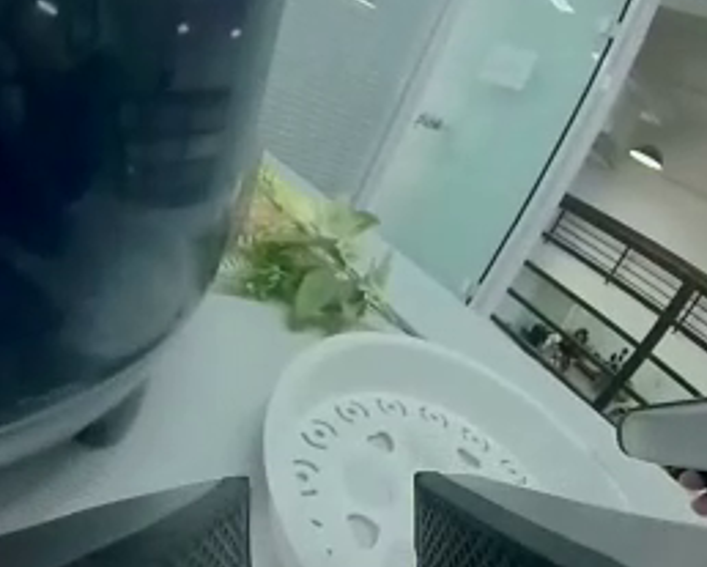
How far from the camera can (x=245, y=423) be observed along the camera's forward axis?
21.1cm

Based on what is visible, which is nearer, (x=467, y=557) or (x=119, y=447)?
(x=467, y=557)

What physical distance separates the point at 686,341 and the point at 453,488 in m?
2.069

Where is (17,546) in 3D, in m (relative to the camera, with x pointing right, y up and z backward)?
(-0.064, -0.052, -0.059)

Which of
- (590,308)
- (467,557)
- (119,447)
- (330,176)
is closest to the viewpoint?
(467,557)

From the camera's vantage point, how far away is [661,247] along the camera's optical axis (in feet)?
5.088

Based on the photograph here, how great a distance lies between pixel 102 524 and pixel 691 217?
6040 mm

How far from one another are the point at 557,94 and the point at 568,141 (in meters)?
0.216

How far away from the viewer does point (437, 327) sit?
0.407 metres

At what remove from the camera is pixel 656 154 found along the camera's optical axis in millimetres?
4443

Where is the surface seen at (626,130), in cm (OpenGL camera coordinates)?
(333.0, 184.0, -440.6)

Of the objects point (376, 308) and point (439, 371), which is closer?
point (439, 371)

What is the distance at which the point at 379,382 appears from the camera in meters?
0.240

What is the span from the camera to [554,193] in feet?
5.838

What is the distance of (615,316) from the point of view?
5.883ft

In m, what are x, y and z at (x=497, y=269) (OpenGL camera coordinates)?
(0.690, 0.064, -1.943)

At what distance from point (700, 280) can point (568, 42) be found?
115.6 centimetres

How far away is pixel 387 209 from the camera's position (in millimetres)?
2256

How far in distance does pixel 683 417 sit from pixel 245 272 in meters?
0.282

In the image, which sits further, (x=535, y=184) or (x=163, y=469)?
(x=535, y=184)

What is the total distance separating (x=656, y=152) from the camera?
444.0 centimetres

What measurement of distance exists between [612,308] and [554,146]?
79.8 centimetres

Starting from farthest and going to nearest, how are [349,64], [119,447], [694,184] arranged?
[694,184] → [349,64] → [119,447]
